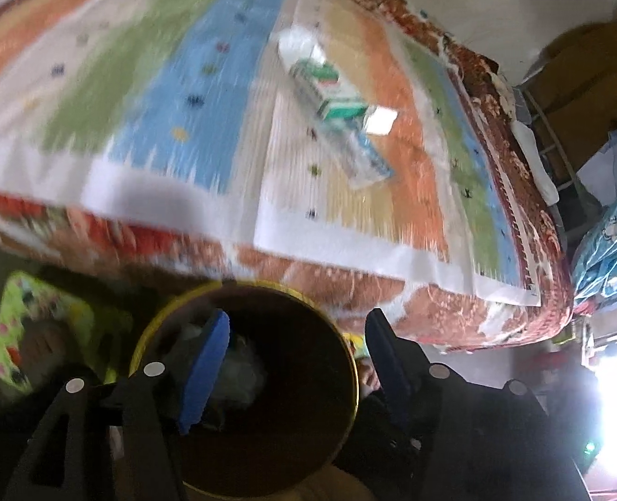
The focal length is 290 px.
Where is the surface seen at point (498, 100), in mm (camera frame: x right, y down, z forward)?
(842, -650, 923)

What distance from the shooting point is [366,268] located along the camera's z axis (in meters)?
0.300

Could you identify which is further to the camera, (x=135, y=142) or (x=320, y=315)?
(x=320, y=315)

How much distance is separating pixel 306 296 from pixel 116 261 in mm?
209

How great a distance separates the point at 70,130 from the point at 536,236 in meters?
0.975

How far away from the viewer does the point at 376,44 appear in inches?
21.34

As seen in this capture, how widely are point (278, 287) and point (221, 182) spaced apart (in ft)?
0.395

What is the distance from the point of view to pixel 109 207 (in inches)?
7.58

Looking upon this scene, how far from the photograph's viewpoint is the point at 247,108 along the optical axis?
0.936ft

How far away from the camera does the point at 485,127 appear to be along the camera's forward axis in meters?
0.781

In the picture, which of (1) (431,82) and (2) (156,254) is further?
(1) (431,82)

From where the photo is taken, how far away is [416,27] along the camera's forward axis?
780 mm

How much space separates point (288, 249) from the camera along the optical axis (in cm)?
26.2

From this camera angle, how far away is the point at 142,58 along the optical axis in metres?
0.237

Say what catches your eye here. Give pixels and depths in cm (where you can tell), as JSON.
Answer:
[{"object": "striped colourful mat", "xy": [180, 91], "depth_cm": 25.2}, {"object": "green patterned floor mat", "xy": [8, 324]}, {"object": "clear wrapper", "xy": [364, 156]}]

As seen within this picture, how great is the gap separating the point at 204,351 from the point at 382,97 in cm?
49.6

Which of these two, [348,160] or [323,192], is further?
[348,160]

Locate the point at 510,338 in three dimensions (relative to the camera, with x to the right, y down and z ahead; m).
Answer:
(0.483, 0.209, 0.535)
